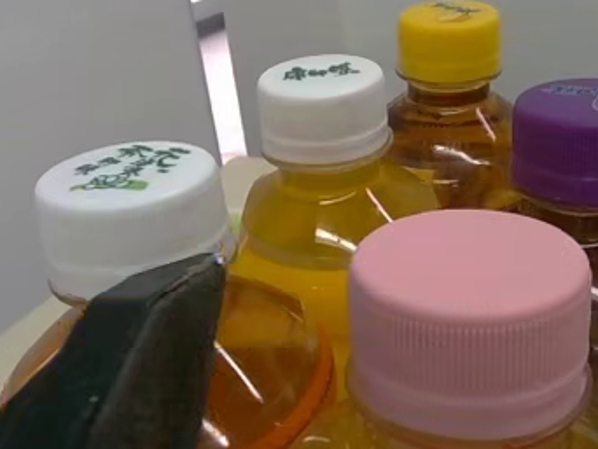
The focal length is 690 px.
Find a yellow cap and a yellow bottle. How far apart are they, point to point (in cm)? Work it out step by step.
Yellow cap: pixel (450, 37), depth ≈ 18.7 cm
Yellow bottle: pixel (333, 191), depth ≈ 15.3 cm
Offset in the image plane ≈ 5.1 cm
Depth offset = 18.7 − 15.3 = 3.4 cm
Distance = √(offset in the image plane² + depth offset²) = √(5.1² + 3.4²) = 6.1 cm
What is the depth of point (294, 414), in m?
0.124
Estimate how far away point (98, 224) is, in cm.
10.4
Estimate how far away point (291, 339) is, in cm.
13.6
